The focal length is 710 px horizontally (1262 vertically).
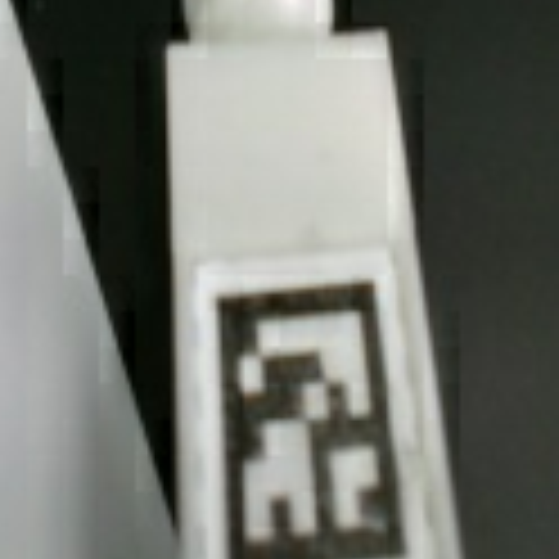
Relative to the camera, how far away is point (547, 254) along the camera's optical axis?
129mm

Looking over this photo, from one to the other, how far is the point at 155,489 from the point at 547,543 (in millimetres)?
61

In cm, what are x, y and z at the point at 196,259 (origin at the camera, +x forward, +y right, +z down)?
(9.0, -1.1, -0.1)

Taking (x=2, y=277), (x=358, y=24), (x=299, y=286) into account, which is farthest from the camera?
(x=358, y=24)

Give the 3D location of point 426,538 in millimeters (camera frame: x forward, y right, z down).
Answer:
(82, 17, 17)

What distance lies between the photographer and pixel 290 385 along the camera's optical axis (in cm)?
8.6

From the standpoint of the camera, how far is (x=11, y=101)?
129mm

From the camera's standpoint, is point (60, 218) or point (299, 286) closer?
point (299, 286)

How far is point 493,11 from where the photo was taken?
146 millimetres

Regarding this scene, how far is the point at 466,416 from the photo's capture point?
0.119m

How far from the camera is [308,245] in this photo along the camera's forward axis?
92 millimetres

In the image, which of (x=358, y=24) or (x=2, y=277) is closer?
(x=2, y=277)

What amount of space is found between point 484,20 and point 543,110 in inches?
0.61

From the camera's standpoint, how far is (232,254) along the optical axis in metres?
0.091

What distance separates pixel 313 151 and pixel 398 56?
0.050m

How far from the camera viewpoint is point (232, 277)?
0.090 m

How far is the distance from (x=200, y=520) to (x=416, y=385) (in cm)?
2.8

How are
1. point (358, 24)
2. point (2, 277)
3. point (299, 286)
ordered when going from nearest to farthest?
point (299, 286), point (2, 277), point (358, 24)

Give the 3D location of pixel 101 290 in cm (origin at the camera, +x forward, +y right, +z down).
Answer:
(11.9, -3.0, 0.1)

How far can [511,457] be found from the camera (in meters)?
0.117

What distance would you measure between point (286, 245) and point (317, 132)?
0.011 metres

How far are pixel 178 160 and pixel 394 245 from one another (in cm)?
2.9
